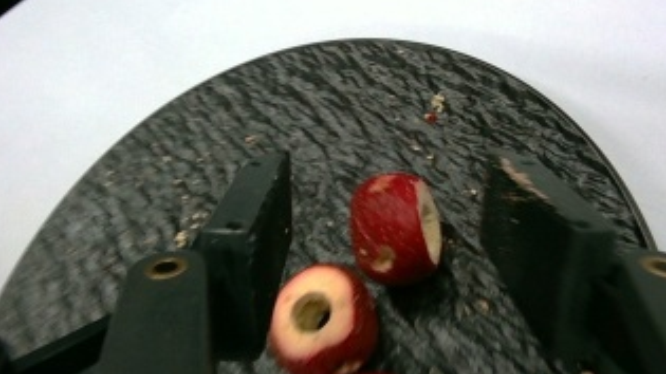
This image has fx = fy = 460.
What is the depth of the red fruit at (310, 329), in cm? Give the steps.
Real span ≈ 2.9 cm
Edges: (273, 348), (371, 299)
Apparent span = √((371 - 273)² + (348 - 299)²) = 110 px
Distance = focal length · real span / apparent span = 460 · 2.9 / 110 = 12.1 cm
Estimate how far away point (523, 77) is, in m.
0.18
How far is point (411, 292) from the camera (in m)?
0.14
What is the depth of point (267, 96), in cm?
19.4
